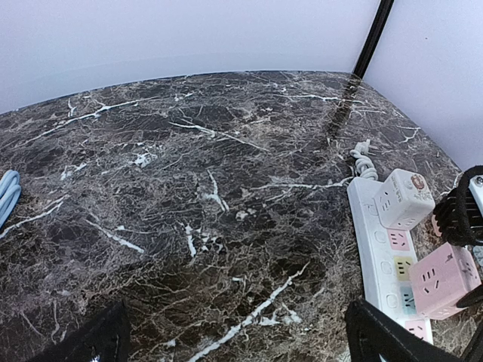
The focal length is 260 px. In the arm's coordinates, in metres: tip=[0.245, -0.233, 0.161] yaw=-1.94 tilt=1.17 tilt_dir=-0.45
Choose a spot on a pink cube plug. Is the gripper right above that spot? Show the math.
Pink cube plug: pixel (445, 275)
Going straight down, the gripper lands at: (210, 352)
Gap right in the image ≈ 0.206 m
Gap up in the image ≈ 0.032 m
Image right, in the arm's axes = (cos(yaw), sin(yaw)) = (cos(-1.94), sin(-1.94)) = (-0.361, -0.933)
Image up, in the arm's axes = (-sin(yaw), cos(yaw)) = (0.933, -0.361)
Move = gap right × image right + gap up × image up = 0.206 × (-0.361, -0.933) + 0.032 × (0.933, -0.361) = (-0.045, -0.204) m
Target = tip + move = (0.245, -0.233) + (-0.045, -0.204) = (0.200, -0.437) m
Length of the move = √((-0.045)² + (-0.204)²) = 0.209 m
Lined up (within 0.02 m)? 0.209 ≥ 0.02, so no
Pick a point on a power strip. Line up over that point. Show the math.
Power strip: pixel (386, 249)
Going straight down, the gripper lands at: (210, 352)
Gap right in the image ≈ 0.205 m
Gap up in the image ≈ 0.101 m
Image right, in the arm's axes = (cos(yaw), sin(yaw)) = (cos(-1.94), sin(-1.94)) = (-0.361, -0.933)
Image up, in the arm's axes = (-sin(yaw), cos(yaw)) = (0.933, -0.361)
Move = gap right × image right + gap up × image up = 0.205 × (-0.361, -0.933) + 0.101 × (0.933, -0.361) = (0.020, -0.228) m
Target = tip + move = (0.245, -0.233) + (0.020, -0.228) = (0.265, -0.461) m
Length of the move = √(0.020² + (-0.228)²) = 0.229 m
Lined up already (within 0.02 m)? 0.229 ≥ 0.02, so no
